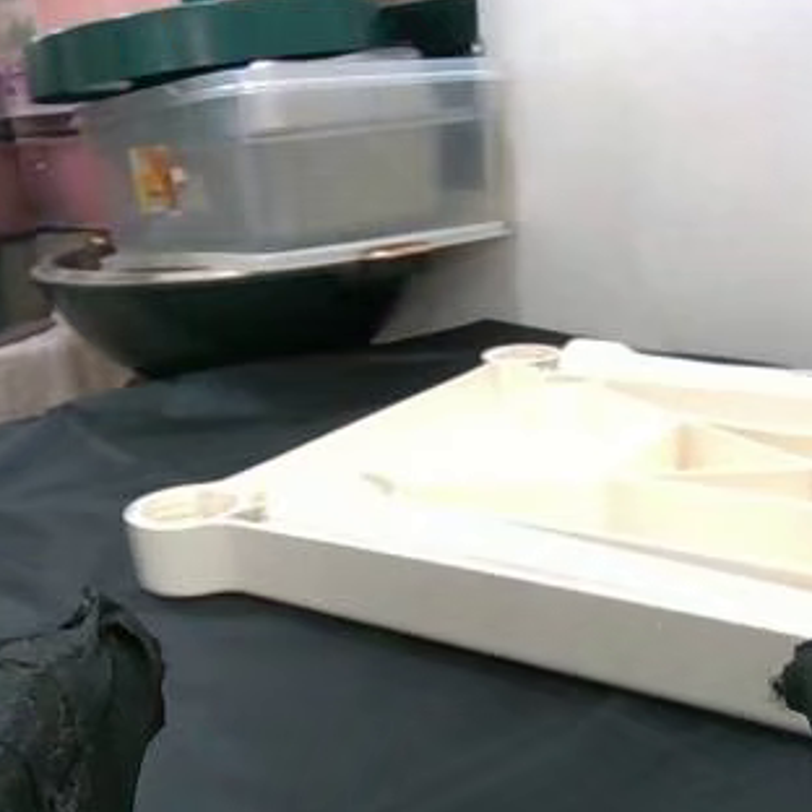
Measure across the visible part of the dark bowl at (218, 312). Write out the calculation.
Actual span ~ 28.2 cm
Edges: (55, 309), (385, 317)
Apparent span = sqrt((385 - 55)**2 + (317 - 309)**2) = 330 px
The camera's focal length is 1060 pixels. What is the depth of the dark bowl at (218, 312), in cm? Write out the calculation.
Depth = focal length * actual span / apparent span = 1060 * 28.2 / 330 = 90.6 cm
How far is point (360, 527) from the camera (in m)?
0.446
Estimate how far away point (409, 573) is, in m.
0.423
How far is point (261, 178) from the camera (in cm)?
82.1
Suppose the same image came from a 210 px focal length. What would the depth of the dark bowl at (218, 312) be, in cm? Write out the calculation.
Depth = focal length * actual span / apparent span = 210 * 28.2 / 330 = 17.9 cm
